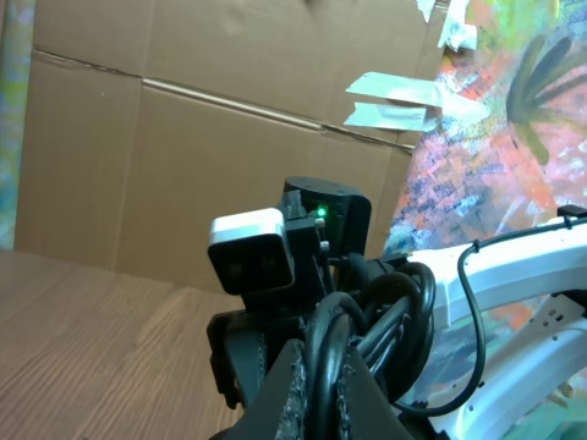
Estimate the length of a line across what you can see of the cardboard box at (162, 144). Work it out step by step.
True span ≈ 80.7 cm
Edges: (25, 144), (409, 144)
Span in the image = 409 − 25 = 384 px
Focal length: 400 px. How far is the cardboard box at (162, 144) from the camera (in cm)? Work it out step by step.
Distance = focal length × true span / span in the image = 400 × 80.7 / 384 = 84.1 cm
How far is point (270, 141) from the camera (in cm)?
85.0
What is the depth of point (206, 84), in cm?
81.1
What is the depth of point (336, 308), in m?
0.100
